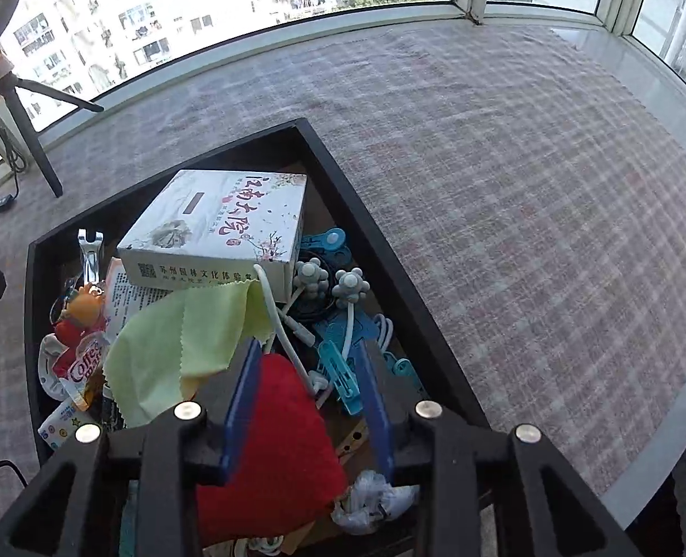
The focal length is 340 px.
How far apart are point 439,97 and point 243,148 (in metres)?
0.262

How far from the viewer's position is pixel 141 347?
7.24 inches

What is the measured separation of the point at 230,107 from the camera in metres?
0.378

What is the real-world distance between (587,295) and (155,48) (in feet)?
2.102

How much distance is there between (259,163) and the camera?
12.02 inches

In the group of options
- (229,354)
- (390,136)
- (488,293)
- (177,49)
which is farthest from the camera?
(177,49)

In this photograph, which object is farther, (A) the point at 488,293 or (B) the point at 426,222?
(B) the point at 426,222

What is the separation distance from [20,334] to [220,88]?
0.408 metres

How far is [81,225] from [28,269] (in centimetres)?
7.5

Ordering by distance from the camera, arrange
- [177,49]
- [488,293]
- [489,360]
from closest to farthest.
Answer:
[489,360], [488,293], [177,49]

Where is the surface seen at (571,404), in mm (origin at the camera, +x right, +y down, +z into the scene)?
(194, 108, 228)

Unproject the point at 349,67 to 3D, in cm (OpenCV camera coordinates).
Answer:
(1.6, -29.2, 41.2)

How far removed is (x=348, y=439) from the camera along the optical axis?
221 mm

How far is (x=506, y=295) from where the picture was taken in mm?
270

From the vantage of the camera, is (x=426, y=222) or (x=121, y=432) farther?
(x=426, y=222)

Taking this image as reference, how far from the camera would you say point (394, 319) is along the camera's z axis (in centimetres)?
24.2

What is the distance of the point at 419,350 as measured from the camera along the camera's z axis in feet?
0.727

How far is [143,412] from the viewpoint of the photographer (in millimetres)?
170

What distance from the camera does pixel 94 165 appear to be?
13.62 inches

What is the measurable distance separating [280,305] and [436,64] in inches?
16.69

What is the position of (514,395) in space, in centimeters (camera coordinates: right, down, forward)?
(13.6, 9.3, 23.5)

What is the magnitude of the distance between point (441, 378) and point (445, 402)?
0.019 metres

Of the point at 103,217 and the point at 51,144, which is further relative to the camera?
the point at 51,144
